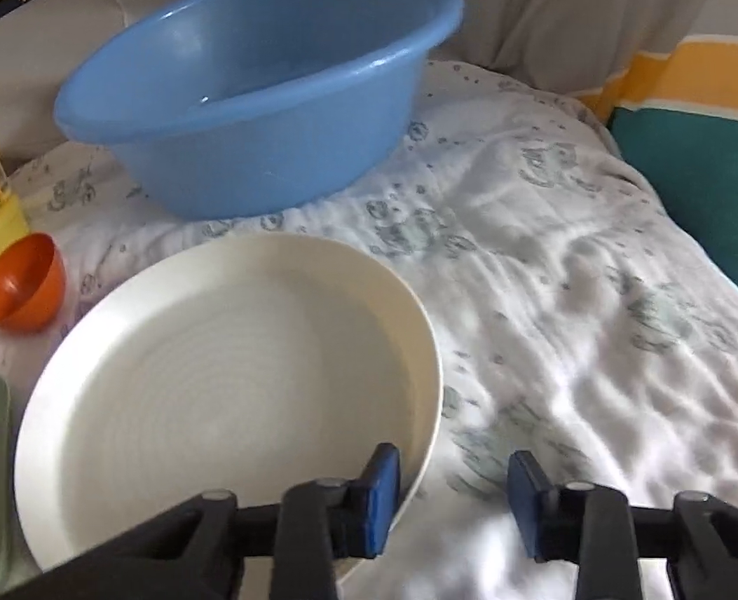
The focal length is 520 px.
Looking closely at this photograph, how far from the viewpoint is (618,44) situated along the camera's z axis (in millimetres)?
372

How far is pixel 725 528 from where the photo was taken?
0.065 meters

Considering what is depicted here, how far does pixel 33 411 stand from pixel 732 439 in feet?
0.893

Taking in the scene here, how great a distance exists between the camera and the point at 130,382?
0.201 meters

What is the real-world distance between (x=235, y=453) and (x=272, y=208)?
0.529 feet

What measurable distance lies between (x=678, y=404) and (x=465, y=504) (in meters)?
0.090

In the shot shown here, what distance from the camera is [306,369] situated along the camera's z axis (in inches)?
7.66

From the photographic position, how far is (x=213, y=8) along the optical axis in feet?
1.255

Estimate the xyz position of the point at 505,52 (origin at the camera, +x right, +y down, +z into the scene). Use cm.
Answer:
(11.5, -22.5, 42.2)

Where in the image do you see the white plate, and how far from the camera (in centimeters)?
[226,399], 19.3 centimeters

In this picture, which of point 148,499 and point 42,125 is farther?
point 42,125

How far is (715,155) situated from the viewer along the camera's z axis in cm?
28.1

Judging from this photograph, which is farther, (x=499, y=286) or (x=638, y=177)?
(x=638, y=177)

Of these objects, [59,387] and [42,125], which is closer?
[59,387]

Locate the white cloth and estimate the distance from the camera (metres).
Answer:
(612,330), 0.199 metres

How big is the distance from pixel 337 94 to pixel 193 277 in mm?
108

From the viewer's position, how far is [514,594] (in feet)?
0.429

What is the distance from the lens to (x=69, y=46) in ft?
1.311

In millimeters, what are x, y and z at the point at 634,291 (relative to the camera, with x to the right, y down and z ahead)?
(117, -5, 210)

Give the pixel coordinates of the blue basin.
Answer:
(261, 83)
